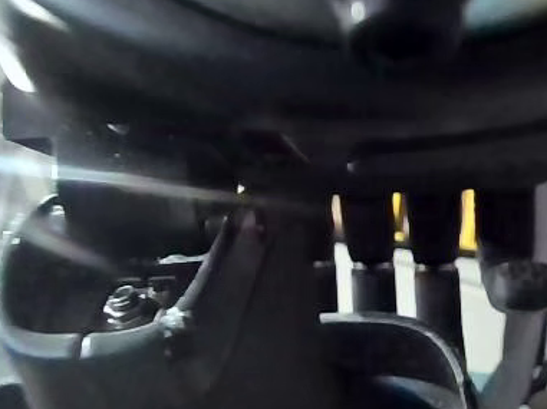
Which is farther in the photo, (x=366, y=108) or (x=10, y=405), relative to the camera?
(x=10, y=405)

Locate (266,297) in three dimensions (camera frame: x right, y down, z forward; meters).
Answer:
(-0.001, 0.014, 0.065)

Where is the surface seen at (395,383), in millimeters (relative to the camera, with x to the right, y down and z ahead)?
(28, 43, 96)

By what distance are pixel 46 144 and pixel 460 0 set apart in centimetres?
6.4

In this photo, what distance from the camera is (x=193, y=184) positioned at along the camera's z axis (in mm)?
67

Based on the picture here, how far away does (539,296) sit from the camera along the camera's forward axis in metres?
0.099

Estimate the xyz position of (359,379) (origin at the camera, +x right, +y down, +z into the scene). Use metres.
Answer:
(0.020, 0.042, 0.099)

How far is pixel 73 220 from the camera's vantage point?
6.9 cm

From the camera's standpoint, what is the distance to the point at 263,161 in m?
0.071

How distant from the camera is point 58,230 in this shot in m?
0.071

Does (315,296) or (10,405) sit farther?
(10,405)

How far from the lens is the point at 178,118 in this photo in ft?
0.217

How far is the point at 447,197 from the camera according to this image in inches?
4.47

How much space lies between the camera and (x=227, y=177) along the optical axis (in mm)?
69

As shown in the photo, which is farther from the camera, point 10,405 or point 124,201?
point 10,405

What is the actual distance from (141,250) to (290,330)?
2.5 centimetres

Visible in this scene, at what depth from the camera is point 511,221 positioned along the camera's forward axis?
103mm

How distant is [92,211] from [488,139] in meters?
0.058

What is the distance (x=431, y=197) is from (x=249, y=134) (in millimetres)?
66
